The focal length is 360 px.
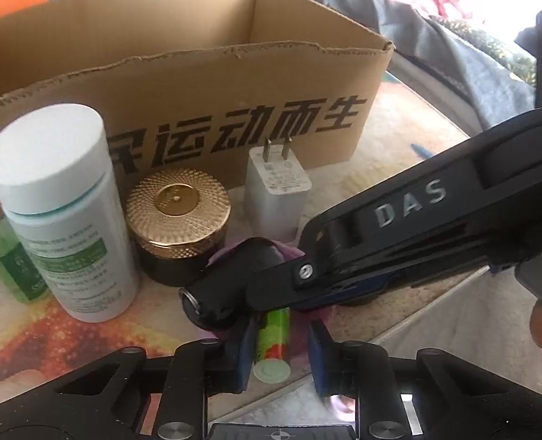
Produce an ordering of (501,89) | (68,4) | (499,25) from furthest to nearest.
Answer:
(499,25)
(501,89)
(68,4)

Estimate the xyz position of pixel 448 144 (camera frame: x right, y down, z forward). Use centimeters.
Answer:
(19.0, -8.4, 34.5)

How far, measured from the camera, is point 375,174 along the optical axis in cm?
28.5

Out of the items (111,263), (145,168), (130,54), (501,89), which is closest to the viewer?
(111,263)

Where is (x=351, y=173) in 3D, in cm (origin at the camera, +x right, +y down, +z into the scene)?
(6.4, -3.8, 28.0)

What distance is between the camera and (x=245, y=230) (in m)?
0.225

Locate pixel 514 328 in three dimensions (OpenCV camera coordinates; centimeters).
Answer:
(17.5, 7.5, 20.4)

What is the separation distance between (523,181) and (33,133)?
15.3 cm

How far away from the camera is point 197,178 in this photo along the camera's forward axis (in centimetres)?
18.9

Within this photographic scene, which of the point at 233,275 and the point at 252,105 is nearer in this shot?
the point at 233,275

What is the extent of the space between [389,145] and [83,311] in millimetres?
285

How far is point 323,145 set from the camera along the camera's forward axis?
0.258 m

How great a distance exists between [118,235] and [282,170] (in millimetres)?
96

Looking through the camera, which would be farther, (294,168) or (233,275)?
(294,168)

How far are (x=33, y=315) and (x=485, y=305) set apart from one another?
0.946ft

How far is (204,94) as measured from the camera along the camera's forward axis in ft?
0.577

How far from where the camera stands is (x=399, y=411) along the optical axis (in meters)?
0.064

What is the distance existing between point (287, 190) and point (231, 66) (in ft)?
0.236

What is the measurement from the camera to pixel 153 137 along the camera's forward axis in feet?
0.589

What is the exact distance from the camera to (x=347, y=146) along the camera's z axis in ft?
0.896

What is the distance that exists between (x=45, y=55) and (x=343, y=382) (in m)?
0.362

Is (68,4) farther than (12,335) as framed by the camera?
Yes

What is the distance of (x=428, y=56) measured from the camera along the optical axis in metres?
0.464
